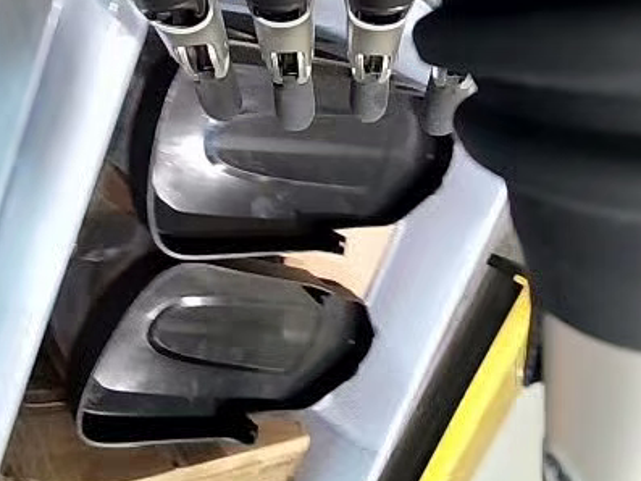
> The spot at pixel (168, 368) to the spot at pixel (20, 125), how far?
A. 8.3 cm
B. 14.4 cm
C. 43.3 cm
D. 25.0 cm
D
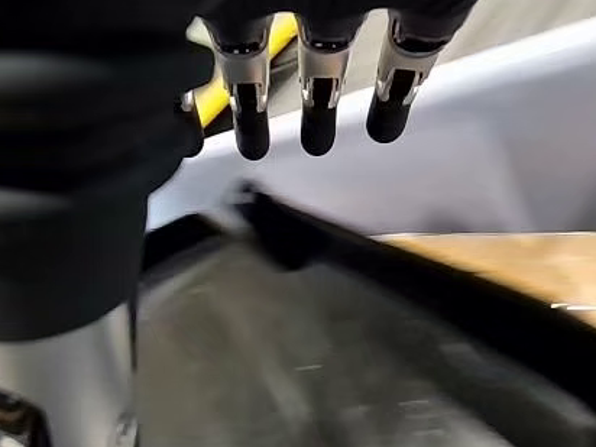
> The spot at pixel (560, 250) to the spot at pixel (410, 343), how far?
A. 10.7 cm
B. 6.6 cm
B
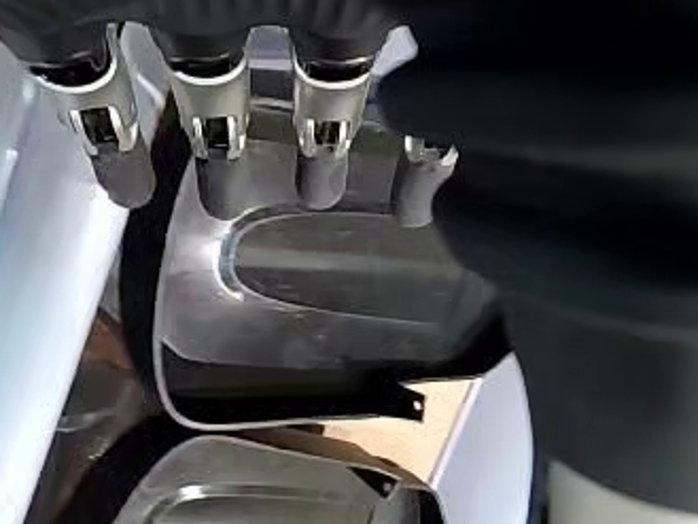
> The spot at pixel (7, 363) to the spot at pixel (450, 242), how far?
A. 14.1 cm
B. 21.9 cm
A
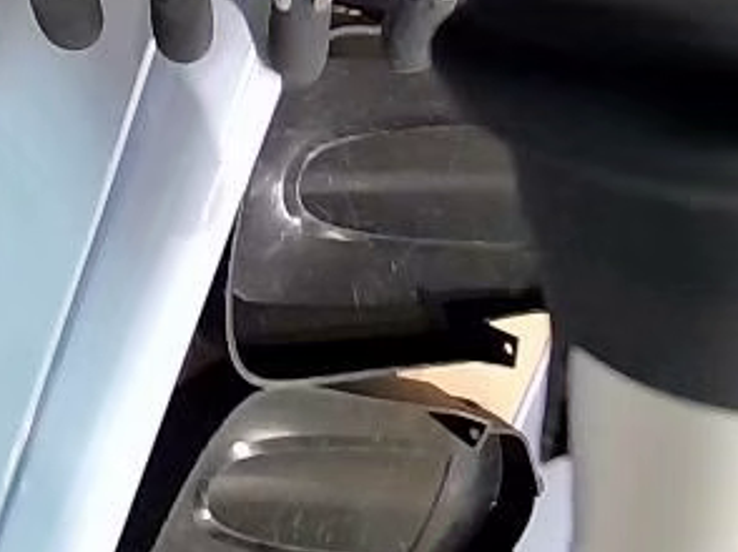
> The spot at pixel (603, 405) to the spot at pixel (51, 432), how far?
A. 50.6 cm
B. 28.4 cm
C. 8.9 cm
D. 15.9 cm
D
